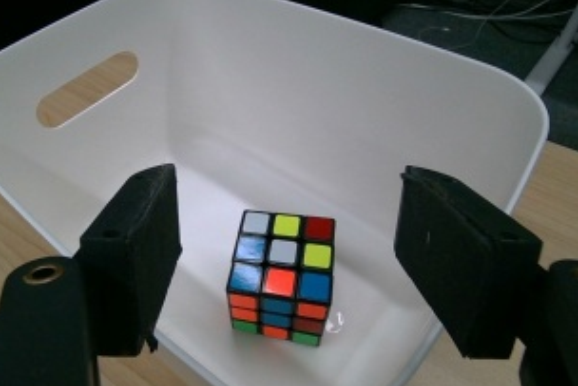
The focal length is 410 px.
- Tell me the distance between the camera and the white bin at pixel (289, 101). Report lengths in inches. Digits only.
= 11.5
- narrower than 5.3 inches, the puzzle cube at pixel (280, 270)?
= Yes
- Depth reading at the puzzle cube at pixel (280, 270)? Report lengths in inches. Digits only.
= 8.8
